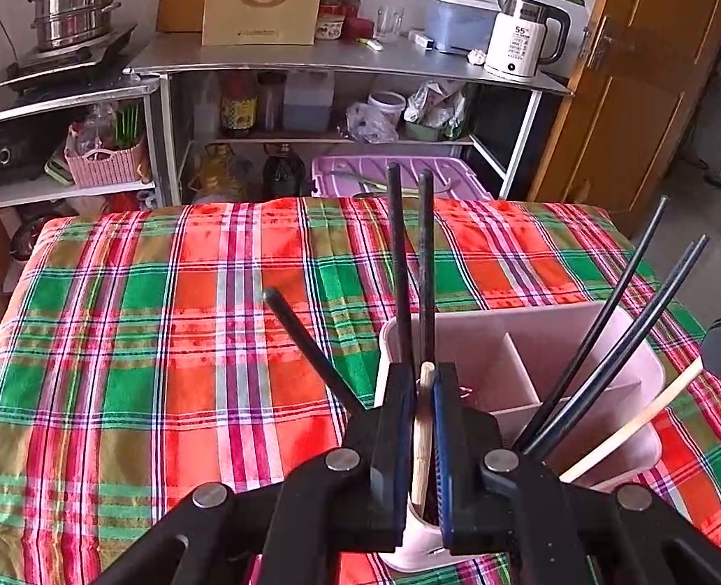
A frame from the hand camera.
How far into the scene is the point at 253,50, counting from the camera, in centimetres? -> 95.4 centimetres
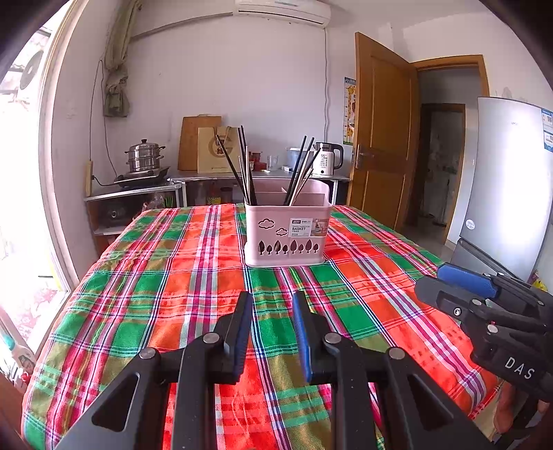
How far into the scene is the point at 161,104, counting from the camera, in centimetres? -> 125.3 centimetres
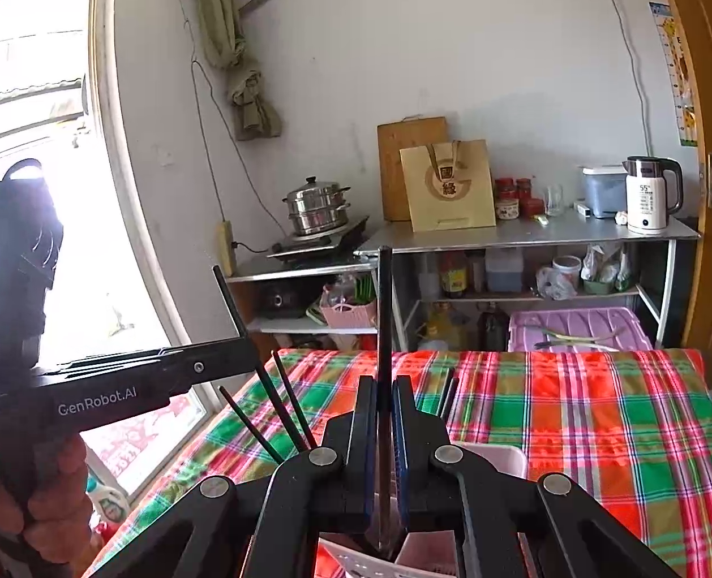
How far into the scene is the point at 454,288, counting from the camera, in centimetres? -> 146.4 centimetres
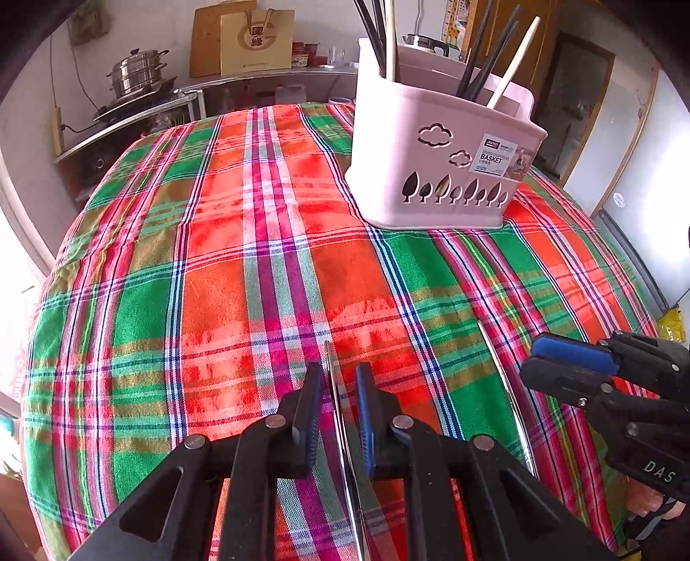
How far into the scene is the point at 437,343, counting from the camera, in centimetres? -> 14.4 centimetres
